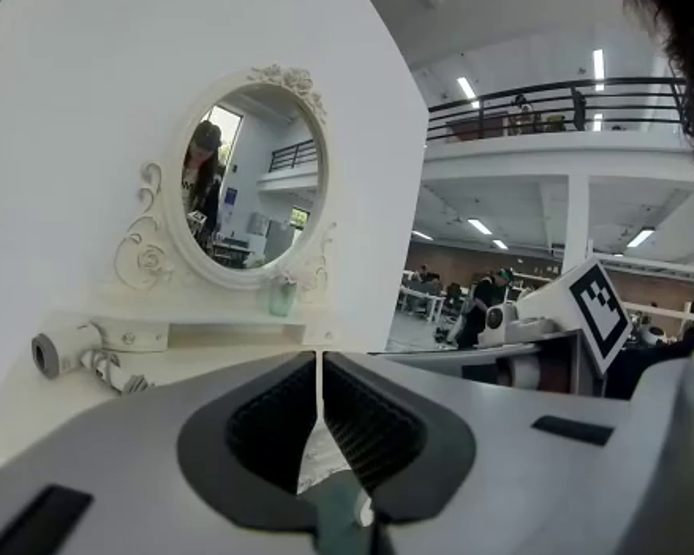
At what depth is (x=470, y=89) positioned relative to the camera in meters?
3.534

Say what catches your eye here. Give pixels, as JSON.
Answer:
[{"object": "hair dryer", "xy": [64, 350]}]

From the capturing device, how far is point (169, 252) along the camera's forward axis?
477 mm

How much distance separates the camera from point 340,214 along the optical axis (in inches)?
32.18

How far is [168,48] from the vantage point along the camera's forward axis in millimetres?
328

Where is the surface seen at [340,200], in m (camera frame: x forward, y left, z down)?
(0.802, 0.021, -0.271)

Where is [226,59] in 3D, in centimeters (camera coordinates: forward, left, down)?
(43.2, 32.5, -58.5)

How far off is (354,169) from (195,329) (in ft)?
2.427

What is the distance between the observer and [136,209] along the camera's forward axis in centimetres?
41.3

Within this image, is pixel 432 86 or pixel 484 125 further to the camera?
pixel 432 86

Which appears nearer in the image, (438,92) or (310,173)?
(310,173)

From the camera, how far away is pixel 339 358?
0.105 metres

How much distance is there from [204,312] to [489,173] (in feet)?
10.071

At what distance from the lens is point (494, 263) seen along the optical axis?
18.901 feet

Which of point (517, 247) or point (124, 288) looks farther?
point (517, 247)

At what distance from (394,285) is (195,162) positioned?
39.64 inches

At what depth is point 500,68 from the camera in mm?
2859

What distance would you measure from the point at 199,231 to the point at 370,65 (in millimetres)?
955
